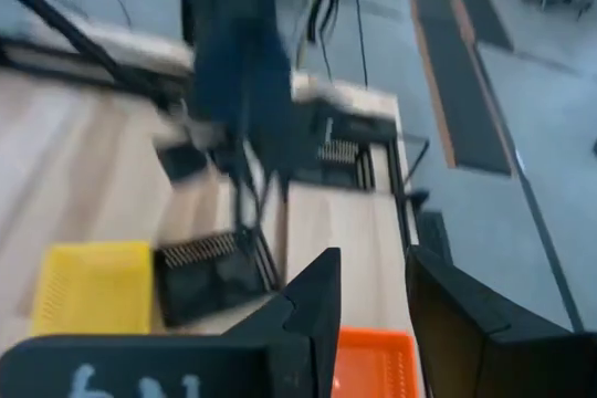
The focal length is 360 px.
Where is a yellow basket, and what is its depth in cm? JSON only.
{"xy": [95, 283], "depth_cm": 47.5}
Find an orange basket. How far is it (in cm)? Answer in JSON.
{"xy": [375, 363], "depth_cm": 48.0}
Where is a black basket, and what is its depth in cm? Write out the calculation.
Pixel: (216, 272)
Edge pixels: (206, 237), (223, 309)
Size in pixels = √((223 - 206)² + (309 - 237)²) = 74 px
Physical size ≈ 11.6 cm
Distance = focal length · physical size / size in pixels = 360 · 11.6 / 74 = 56.4 cm
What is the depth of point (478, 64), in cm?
292.7
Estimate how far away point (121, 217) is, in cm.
53.8
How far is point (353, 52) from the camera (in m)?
2.482
